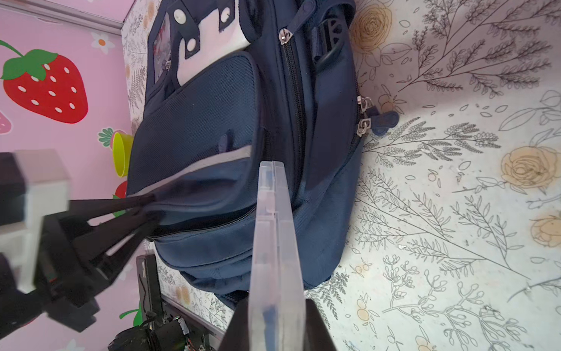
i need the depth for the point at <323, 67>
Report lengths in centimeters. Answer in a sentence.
From the viewpoint of this photo, the point at <323, 67> is 20.9 centimeters away.
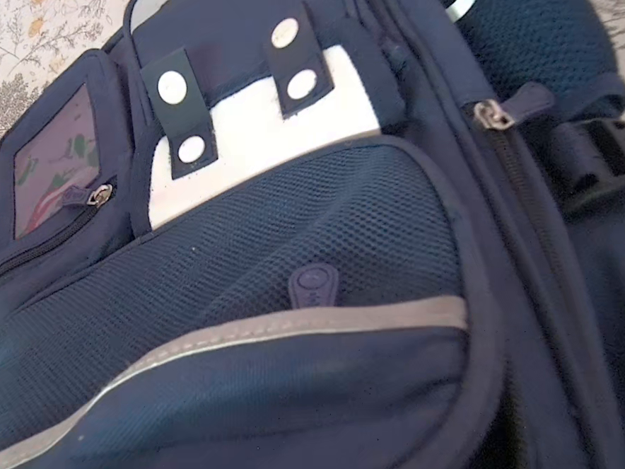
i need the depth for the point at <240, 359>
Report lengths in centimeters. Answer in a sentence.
From the viewpoint of this photo, the point at <240, 359> is 10.7 centimeters away.
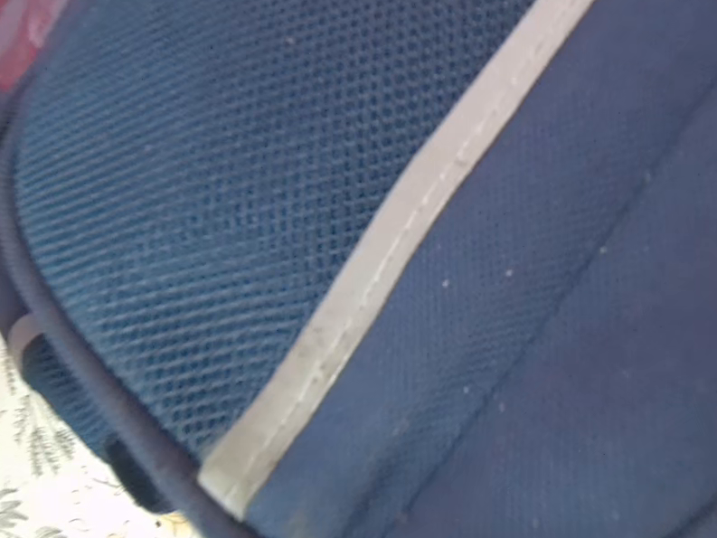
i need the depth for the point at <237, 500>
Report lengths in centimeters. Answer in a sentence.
From the viewpoint of this photo, the point at <237, 500> is 8.9 centimeters away.
